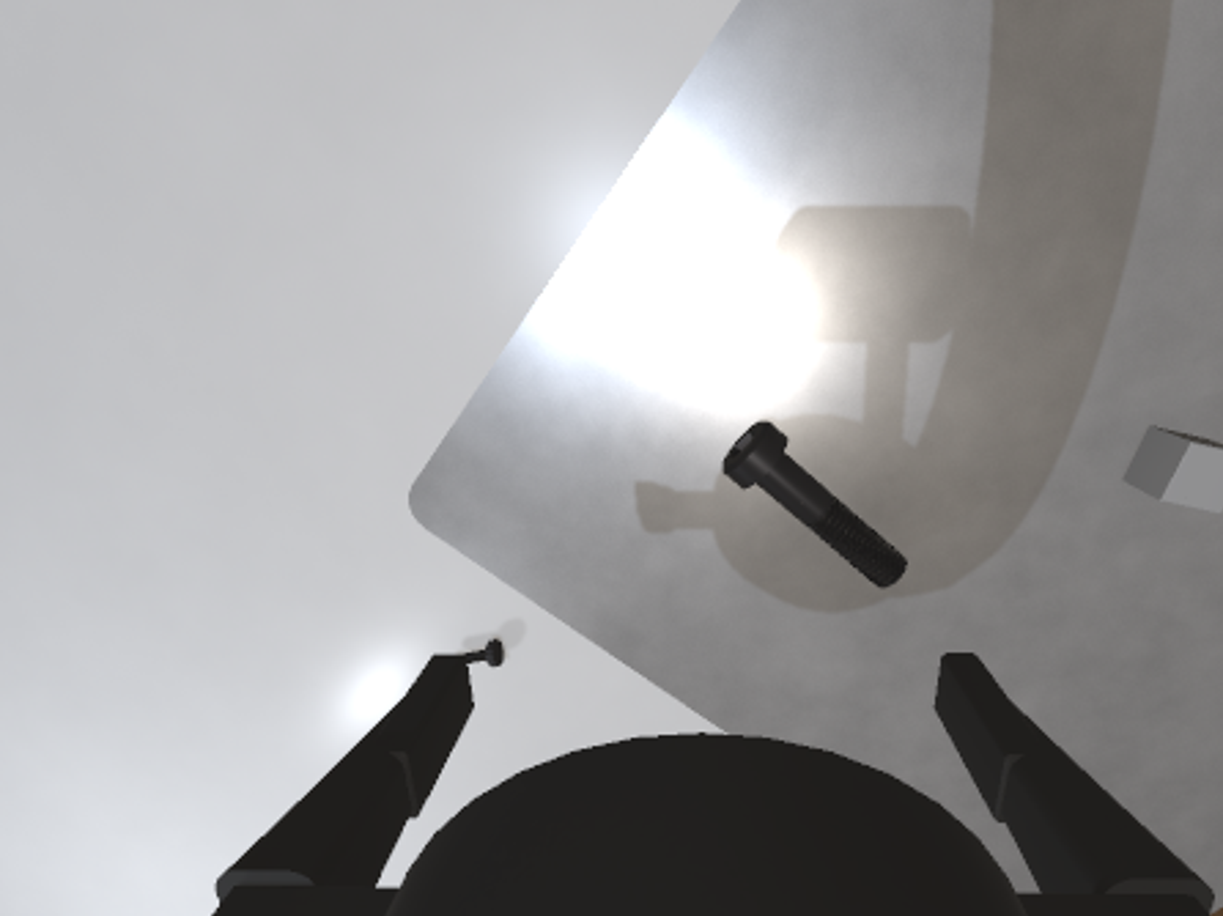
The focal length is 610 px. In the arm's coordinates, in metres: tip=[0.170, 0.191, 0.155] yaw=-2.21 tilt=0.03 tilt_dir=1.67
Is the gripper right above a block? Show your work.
Block: at (1185, 470)
Where the gripper would land: (707, 458)
Error right in the image: about 0.203 m
Error up in the image: about 0.002 m
Image right, in the arm's axes = (cos(yaw), sin(yaw)) = (cos(-2.21), sin(-2.21)) = (-0.597, -0.803)
Image up, in the arm's axes = (-sin(yaw), cos(yaw)) = (0.803, -0.597)
Move = error right * image right + error up * image up = 0.203 * (-0.597, -0.803) + 0.002 * (0.803, -0.597) = (-0.120, -0.164) m
Target = tip + move = (0.170, 0.191) + (-0.120, -0.164) = (0.050, 0.027) m
Length of the move = sqrt((-0.120)^2 + (-0.164)^2) = 0.203 m
Lined up (within 0.02 m)? 0.203 >= 0.02, so no
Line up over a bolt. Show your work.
Bolt: at (810, 503)
Where the gripper would land: (707, 458)
Error right in the image: about 0.046 m
Error up in the image: about -0.013 m
Image right, in the arm's axes = (cos(yaw), sin(yaw)) = (cos(-2.21), sin(-2.21)) = (-0.597, -0.803)
Image up, in the arm's axes = (-sin(yaw), cos(yaw)) = (0.803, -0.597)
Move = error right * image right + error up * image up = 0.046 * (-0.597, -0.803) + (-0.013) * (0.803, -0.597) = (-0.038, -0.029) m
Target = tip + move = (0.170, 0.191) + (-0.038, -0.029) = (0.132, 0.162) m
Length of the move = sqrt((-0.038)^2 + (-0.029)^2) = 0.048 m
Lined up already (within 0.02 m)? 0.048 >= 0.02, so no
